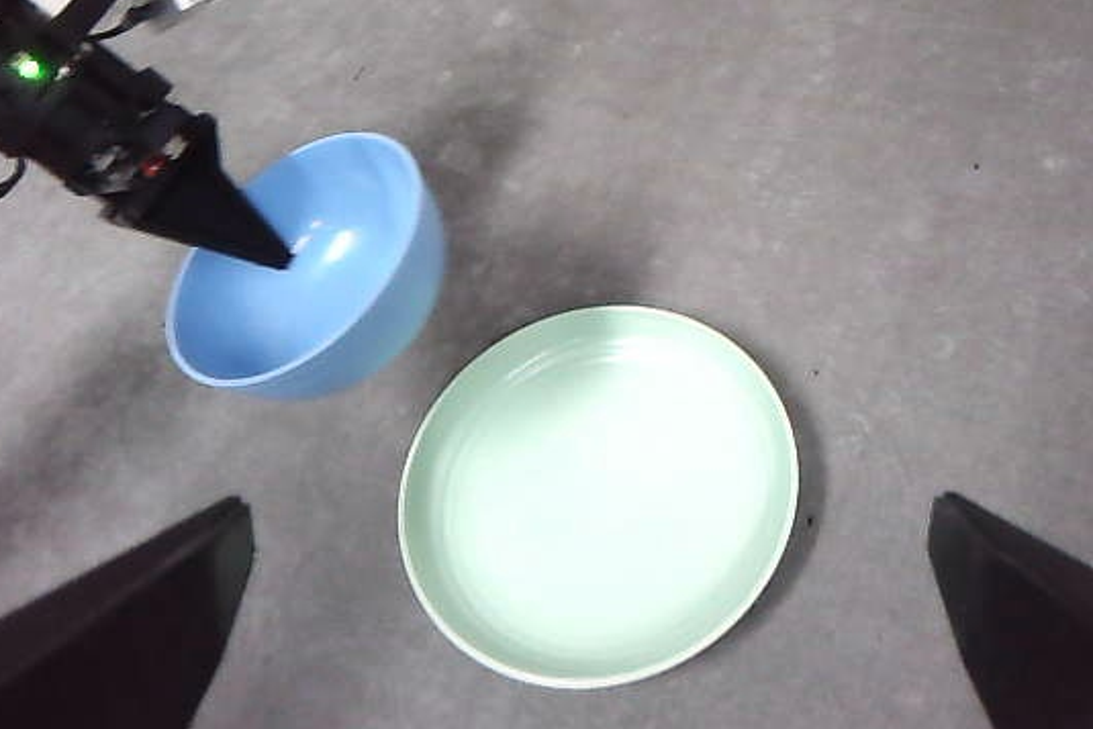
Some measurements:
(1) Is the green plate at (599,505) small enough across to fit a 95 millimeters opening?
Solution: No
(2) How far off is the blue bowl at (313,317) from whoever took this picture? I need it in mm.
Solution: 453 millimeters
